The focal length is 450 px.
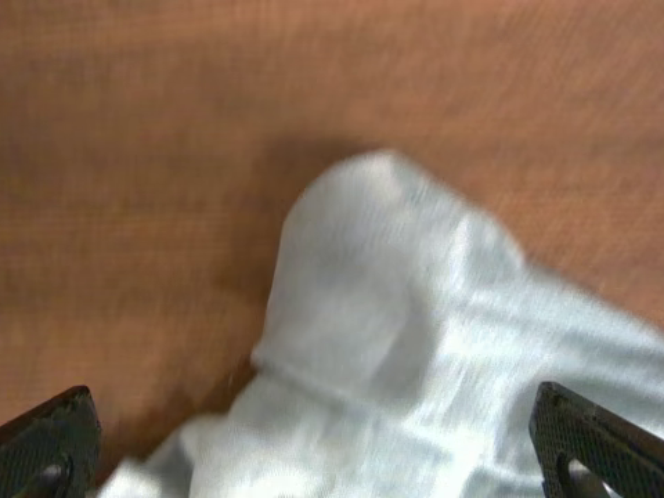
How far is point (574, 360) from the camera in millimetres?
136

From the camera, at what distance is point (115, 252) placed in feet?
0.44

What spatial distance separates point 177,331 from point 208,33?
3.68 inches

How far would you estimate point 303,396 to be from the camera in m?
0.13

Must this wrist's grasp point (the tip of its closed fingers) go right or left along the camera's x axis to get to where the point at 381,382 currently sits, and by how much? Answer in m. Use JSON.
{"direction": "right", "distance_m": 0.018}

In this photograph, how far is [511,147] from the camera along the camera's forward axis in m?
0.14

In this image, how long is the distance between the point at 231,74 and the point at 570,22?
4.27 inches

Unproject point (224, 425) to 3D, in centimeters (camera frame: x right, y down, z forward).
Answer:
(-3.1, 5.2, 13.0)

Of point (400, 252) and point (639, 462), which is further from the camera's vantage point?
point (400, 252)

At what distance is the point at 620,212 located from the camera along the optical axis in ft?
0.46

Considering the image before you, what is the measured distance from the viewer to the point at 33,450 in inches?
2.86

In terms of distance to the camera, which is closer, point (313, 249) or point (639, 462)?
point (639, 462)

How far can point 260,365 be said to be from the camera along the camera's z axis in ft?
0.44

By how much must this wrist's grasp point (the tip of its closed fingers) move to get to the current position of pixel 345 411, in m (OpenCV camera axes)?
(0.008, 0.013, 0.034)

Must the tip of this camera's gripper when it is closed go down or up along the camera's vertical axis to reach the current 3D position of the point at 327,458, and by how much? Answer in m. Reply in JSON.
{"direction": "down", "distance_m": 0.026}

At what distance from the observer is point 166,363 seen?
133 millimetres

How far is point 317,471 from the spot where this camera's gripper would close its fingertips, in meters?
0.04

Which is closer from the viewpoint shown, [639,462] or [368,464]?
[639,462]

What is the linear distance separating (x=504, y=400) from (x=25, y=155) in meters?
0.16

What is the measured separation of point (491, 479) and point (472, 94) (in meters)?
0.12

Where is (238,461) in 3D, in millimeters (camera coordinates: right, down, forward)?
(-27, 60, 127)

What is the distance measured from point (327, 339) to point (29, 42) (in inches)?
5.21

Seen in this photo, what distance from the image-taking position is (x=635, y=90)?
14.2 centimetres

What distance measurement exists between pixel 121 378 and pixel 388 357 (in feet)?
0.26

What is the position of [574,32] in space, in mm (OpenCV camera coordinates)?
(77, -68, 143)
